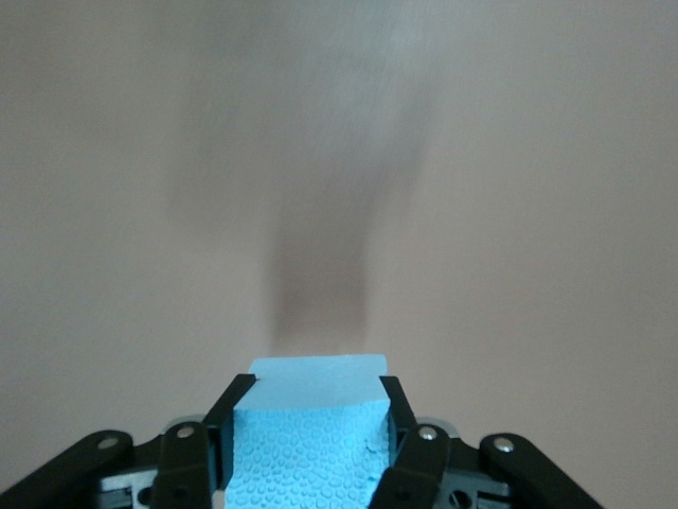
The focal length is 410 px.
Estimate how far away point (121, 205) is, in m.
0.241
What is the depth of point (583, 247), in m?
0.280
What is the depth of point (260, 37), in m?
0.240
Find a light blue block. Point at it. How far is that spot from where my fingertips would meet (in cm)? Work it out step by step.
Where the fingertips would meet: pixel (316, 414), depth ≈ 16.4 cm
Light blue block: pixel (311, 423), depth ≈ 13.2 cm
Forward = object depth - fingertip depth = 13.2 - 16.4 = -3.2 cm
Right of the fingertips ≈ 0.1 cm
Down from the fingertips ≈ -0.9 cm
Distance = sqrt(forward^2 + right^2 + down^2) = sqrt((-3.2)^2 + 0.1^2 + (-0.9)^2) = 3.3 cm
